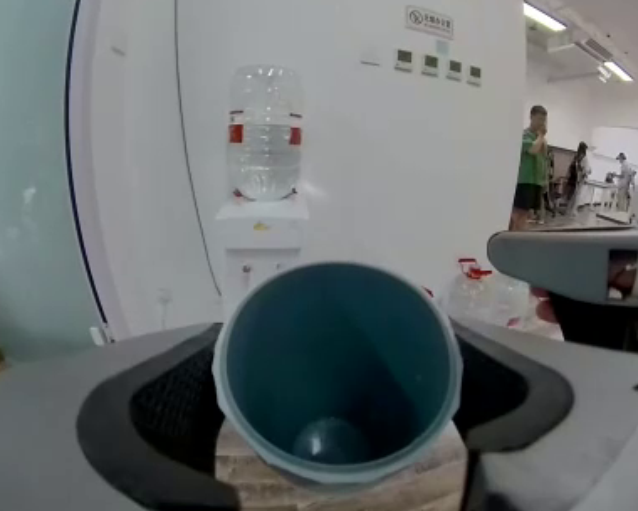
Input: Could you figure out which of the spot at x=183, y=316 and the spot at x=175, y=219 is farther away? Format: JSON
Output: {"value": "spot at x=183, y=316"}
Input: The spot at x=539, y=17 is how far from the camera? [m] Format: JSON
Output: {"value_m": 1.667}
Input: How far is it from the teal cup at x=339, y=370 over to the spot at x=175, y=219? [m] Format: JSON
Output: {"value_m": 1.094}
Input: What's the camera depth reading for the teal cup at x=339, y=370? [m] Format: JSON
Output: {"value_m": 0.101}
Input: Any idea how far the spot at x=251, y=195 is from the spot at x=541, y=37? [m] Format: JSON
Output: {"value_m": 5.421}
